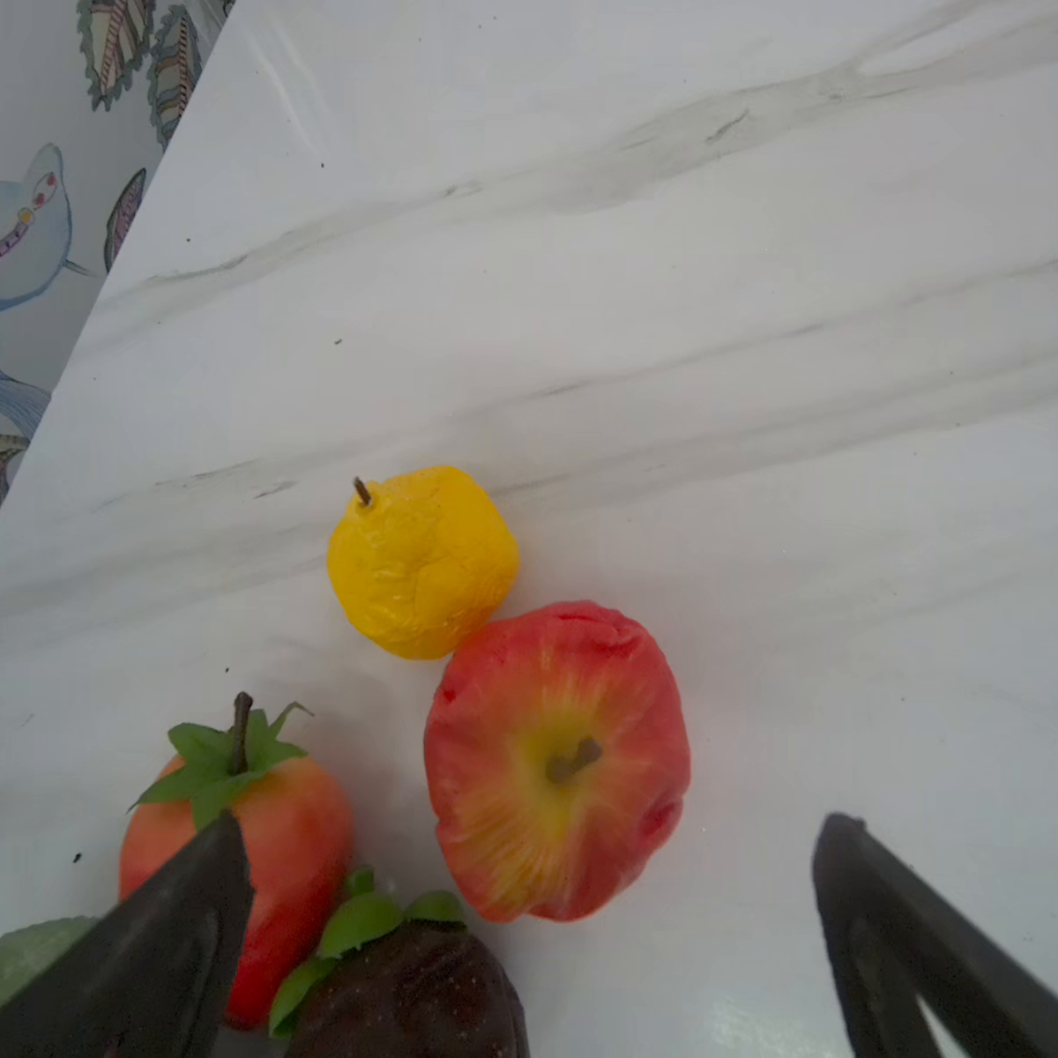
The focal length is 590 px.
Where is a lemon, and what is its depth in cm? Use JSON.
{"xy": [422, 564], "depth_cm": 16.1}
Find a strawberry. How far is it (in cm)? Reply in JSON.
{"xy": [291, 823], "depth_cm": 15.7}
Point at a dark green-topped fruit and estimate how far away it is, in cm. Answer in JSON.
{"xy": [409, 994], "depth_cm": 13.8}
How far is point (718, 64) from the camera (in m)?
0.247
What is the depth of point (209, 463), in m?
0.235
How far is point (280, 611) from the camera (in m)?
0.213
